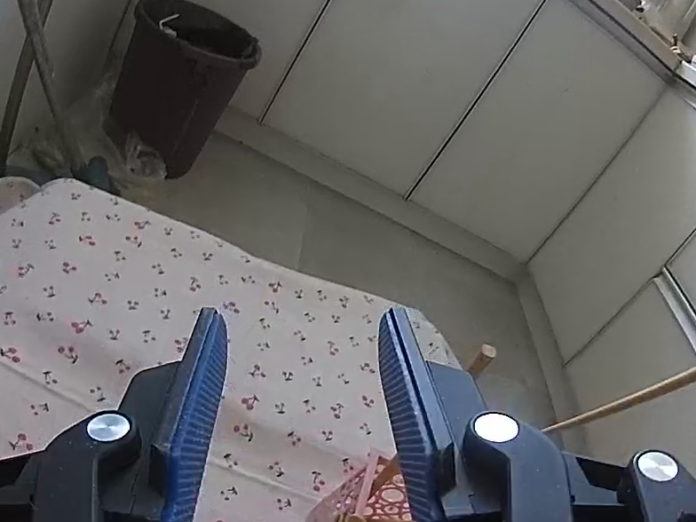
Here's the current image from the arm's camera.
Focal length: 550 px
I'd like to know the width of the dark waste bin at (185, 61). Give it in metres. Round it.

0.21 m

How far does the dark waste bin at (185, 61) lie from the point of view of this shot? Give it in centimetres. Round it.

91 cm

